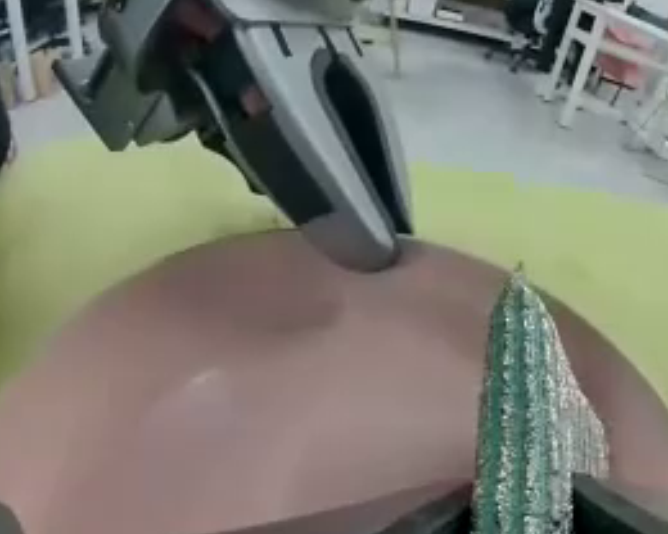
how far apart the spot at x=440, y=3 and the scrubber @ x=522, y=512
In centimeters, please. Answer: Just about 443.1 centimeters.
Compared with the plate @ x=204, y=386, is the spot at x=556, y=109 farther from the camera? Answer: yes
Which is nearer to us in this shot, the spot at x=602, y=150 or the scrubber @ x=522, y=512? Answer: That would be the scrubber @ x=522, y=512.
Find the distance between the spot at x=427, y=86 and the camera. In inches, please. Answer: Roughly 101.2 inches from the viewpoint.
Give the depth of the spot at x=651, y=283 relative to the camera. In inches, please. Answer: Roughly 7.9 inches from the viewpoint.
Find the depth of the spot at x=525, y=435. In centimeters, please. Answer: The spot at x=525, y=435 sits about 7.7 centimeters away.
